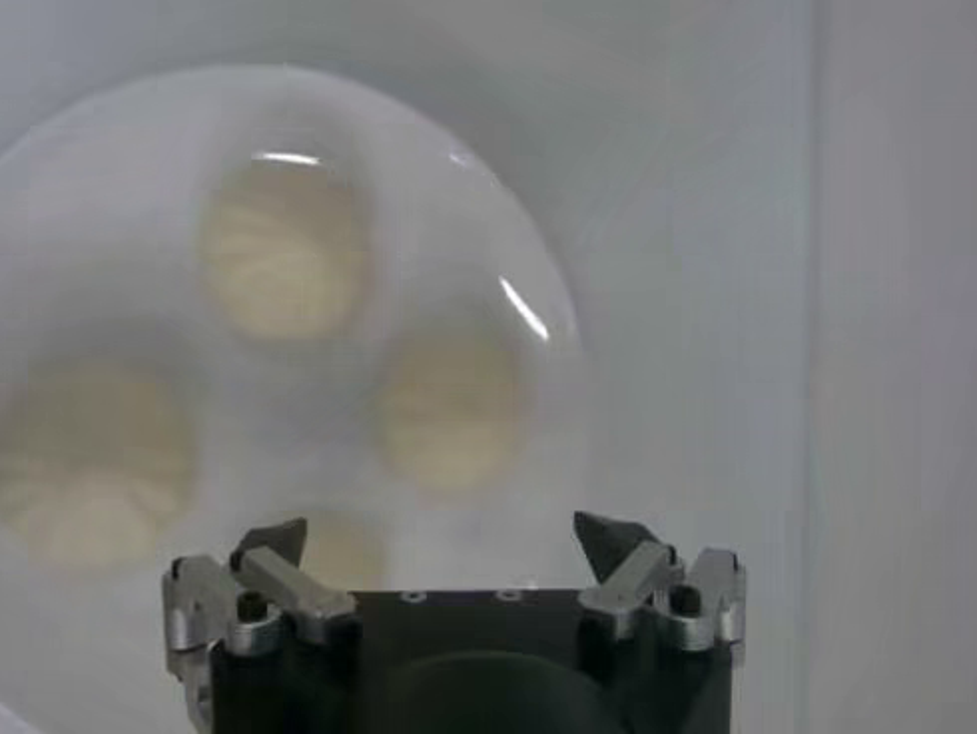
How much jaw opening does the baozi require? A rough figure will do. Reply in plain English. Probably around 8 centimeters.
